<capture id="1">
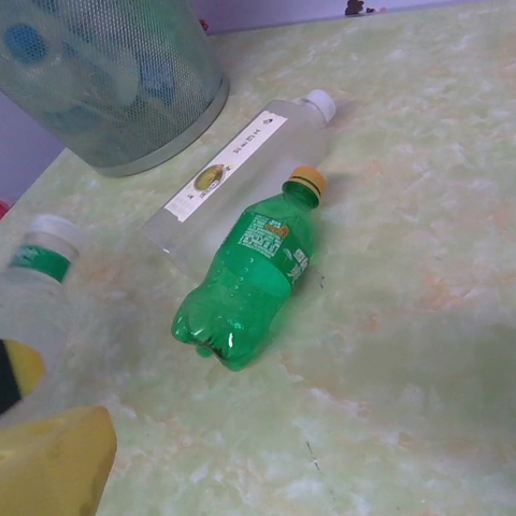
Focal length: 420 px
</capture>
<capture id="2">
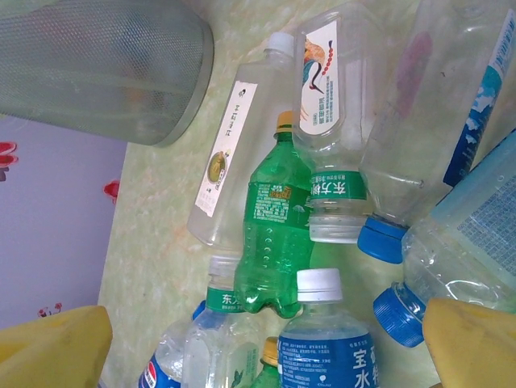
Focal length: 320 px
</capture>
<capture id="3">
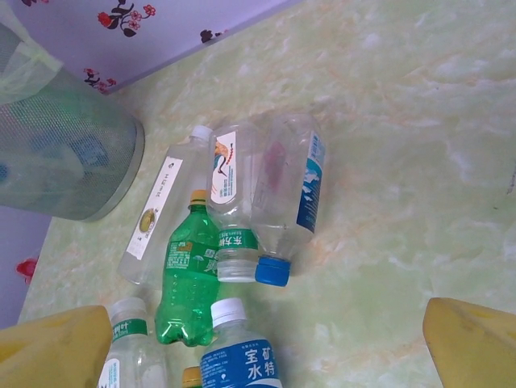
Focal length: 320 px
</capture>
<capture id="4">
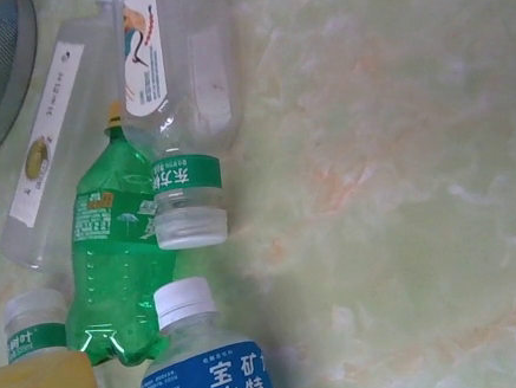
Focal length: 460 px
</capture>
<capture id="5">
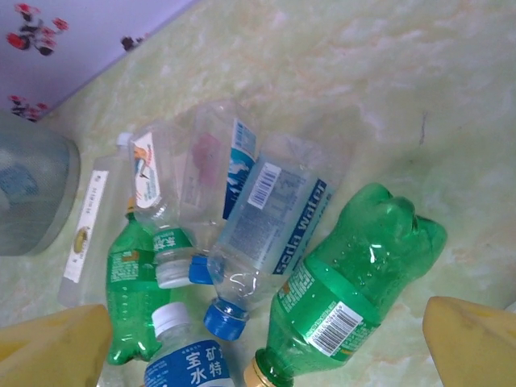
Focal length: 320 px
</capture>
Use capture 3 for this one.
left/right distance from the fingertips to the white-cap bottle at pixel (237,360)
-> Left by 0.019 metres.
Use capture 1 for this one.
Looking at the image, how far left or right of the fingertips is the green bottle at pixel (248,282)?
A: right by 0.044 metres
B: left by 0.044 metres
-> B: left by 0.044 metres
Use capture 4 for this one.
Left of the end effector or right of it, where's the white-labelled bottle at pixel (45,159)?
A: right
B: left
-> B: left
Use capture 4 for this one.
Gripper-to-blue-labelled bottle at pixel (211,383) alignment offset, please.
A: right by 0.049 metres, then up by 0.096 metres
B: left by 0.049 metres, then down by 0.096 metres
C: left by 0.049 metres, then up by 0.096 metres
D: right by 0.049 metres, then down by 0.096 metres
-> B: left by 0.049 metres, then down by 0.096 metres
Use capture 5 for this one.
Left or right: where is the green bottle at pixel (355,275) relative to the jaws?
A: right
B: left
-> A: right
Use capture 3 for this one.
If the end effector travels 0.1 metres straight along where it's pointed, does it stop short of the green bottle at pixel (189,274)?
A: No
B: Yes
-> B: Yes
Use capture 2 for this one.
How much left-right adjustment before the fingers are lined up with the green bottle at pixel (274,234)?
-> Right by 0.009 metres.
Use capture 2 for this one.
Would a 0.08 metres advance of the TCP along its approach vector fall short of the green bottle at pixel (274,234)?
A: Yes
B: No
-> A: Yes
